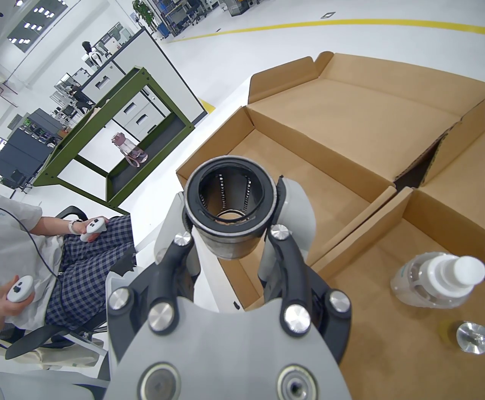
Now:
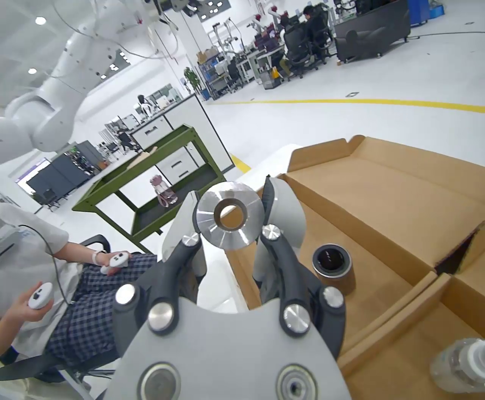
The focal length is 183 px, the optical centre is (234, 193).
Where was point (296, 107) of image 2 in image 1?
[268, 35]
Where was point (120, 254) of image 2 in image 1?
[96, 220]
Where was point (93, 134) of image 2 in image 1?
[44, 100]
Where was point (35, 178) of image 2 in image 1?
out of view
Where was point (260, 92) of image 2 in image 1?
[226, 20]
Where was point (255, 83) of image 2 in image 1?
[219, 9]
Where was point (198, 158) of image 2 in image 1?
[162, 107]
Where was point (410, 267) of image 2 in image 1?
[370, 185]
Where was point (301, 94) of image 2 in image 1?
[272, 18]
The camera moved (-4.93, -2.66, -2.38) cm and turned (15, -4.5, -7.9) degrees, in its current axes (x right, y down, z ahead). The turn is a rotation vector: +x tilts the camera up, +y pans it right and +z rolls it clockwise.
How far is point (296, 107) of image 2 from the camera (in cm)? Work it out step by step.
Match in image 1: (268, 35)
Lens distortion: too large to triangulate
Depth ≈ 264.7 cm
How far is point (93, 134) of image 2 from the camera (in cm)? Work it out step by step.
Match in image 1: (44, 100)
Lens distortion: too large to triangulate
Depth ≈ 552.9 cm
